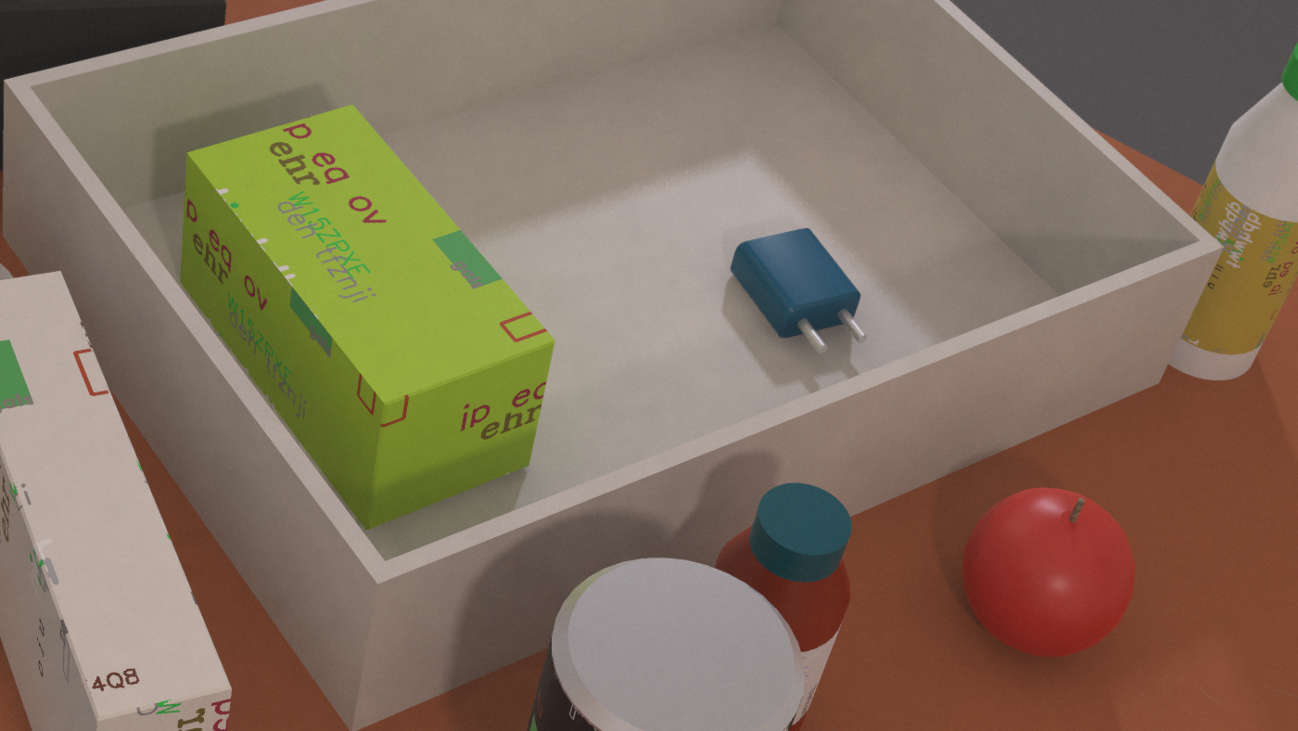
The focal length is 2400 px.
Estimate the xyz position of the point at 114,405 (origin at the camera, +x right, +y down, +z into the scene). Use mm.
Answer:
(-165, 12, 742)

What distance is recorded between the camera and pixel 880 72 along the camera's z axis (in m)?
1.051

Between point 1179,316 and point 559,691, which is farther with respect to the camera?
point 1179,316

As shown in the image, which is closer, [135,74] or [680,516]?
[680,516]

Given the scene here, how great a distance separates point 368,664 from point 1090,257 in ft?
1.229

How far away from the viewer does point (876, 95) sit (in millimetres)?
1057

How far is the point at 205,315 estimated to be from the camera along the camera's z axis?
896 millimetres

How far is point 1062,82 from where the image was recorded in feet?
8.633

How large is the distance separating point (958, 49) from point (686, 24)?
5.01 inches

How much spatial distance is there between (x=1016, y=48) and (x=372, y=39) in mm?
1802

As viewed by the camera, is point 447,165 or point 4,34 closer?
point 4,34

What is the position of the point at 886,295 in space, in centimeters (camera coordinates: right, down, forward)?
(9.7, -2.9, 97.9)

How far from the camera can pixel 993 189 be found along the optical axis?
1014 millimetres

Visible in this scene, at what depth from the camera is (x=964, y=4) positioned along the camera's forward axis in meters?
2.703

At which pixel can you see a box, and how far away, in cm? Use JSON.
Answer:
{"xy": [362, 314], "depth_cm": 82.0}

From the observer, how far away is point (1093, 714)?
0.844 m

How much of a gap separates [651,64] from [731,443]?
30.6cm

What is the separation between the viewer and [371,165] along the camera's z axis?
87.4 centimetres
